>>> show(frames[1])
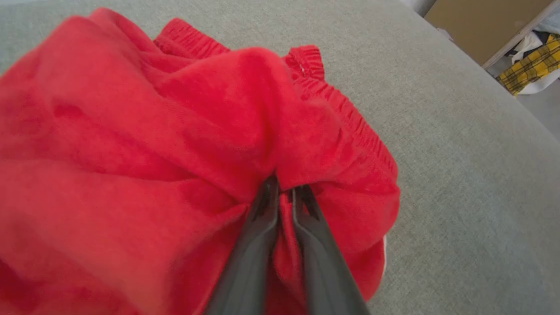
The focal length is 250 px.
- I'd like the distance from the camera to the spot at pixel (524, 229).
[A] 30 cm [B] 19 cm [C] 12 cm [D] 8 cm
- [B] 19 cm
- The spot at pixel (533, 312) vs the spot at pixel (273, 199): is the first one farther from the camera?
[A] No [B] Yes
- [B] Yes
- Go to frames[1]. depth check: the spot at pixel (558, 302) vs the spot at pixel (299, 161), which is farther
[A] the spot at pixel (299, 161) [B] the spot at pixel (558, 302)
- [B] the spot at pixel (558, 302)
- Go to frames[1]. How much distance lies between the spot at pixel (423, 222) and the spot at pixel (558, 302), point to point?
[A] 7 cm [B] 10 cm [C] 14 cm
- [C] 14 cm
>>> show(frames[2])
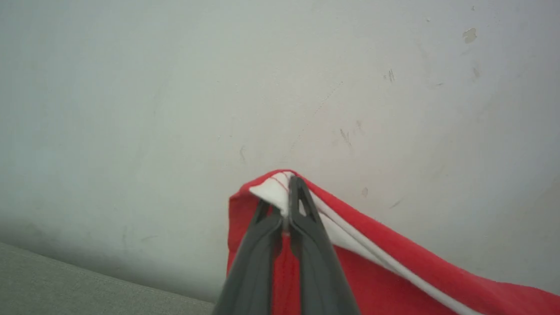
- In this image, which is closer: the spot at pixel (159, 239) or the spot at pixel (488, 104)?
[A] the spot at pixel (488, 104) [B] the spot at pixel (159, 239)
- [A] the spot at pixel (488, 104)
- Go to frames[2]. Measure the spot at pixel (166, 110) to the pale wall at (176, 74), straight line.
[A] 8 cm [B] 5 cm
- [B] 5 cm
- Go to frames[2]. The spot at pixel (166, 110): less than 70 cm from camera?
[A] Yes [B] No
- [A] Yes
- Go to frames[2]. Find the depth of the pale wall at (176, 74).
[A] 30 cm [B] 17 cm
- [A] 30 cm
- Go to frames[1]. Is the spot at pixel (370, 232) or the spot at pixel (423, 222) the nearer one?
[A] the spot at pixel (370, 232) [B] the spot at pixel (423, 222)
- [A] the spot at pixel (370, 232)
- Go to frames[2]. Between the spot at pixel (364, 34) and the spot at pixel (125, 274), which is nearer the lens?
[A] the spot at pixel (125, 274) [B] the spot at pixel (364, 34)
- [B] the spot at pixel (364, 34)
